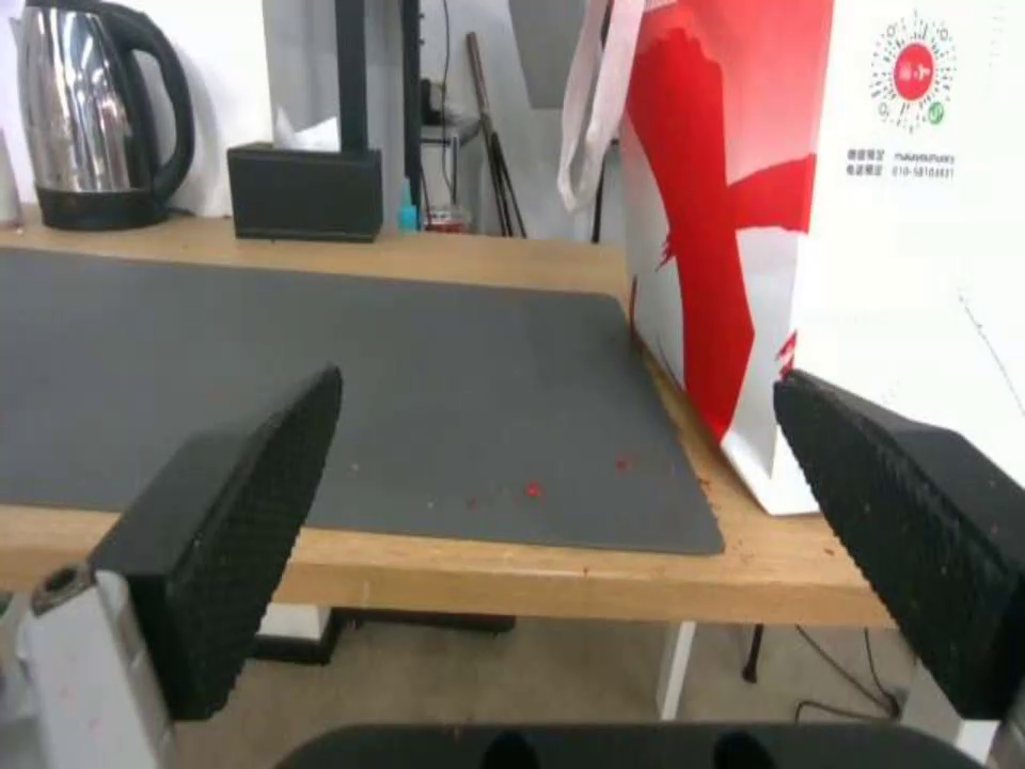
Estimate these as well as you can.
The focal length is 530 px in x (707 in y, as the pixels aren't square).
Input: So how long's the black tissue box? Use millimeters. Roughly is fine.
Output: 212 mm
